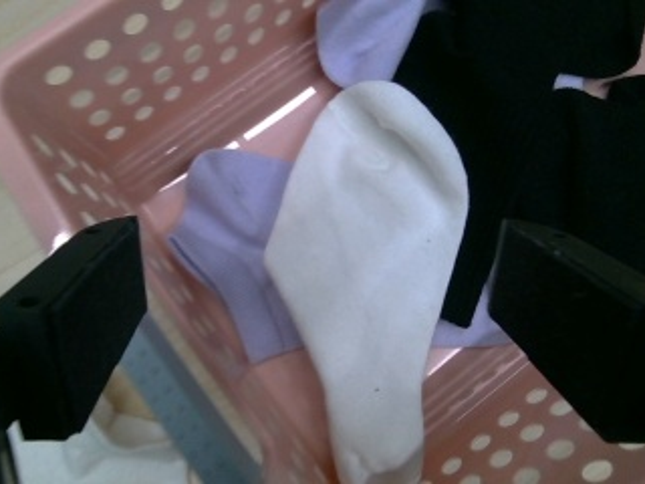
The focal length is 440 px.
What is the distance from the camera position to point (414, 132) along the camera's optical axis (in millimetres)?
190

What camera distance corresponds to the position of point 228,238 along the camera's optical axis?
19.6cm

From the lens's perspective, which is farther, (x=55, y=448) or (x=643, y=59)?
(x=643, y=59)

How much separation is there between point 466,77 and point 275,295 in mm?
126

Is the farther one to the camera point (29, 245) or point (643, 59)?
point (643, 59)

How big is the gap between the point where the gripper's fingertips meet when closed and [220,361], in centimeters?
6.8

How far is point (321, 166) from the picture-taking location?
19.6cm

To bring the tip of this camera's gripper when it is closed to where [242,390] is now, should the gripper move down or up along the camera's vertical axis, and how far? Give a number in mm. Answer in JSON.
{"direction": "down", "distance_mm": 52}

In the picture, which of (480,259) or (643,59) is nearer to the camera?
(480,259)

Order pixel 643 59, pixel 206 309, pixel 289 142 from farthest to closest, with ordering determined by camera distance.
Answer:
pixel 643 59 → pixel 289 142 → pixel 206 309

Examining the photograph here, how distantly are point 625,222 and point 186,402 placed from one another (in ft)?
0.606

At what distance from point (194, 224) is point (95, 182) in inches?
1.88

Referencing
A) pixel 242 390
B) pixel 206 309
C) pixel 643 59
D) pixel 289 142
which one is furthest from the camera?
pixel 643 59

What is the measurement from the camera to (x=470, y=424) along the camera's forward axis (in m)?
0.197

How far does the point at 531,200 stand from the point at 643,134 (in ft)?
0.194

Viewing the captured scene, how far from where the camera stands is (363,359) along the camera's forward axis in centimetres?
17.5

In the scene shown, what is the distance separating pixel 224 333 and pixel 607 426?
0.145m

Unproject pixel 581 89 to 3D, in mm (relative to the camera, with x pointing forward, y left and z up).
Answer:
(217, -123, 73)

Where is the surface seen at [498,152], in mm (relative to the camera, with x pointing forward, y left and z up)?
(193, -75, 38)

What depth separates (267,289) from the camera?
19.4 cm

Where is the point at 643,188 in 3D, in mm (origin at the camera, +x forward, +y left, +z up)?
(194, -134, 22)

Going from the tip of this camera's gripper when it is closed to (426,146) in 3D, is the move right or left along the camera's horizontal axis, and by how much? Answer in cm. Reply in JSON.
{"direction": "right", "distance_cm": 4.3}

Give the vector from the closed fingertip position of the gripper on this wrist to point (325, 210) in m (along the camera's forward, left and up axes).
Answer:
(0.080, 0.000, 0.016)

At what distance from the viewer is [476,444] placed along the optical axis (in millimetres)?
183

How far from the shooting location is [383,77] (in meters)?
0.201

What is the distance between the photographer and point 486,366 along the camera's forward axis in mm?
205

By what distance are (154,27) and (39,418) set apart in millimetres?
131
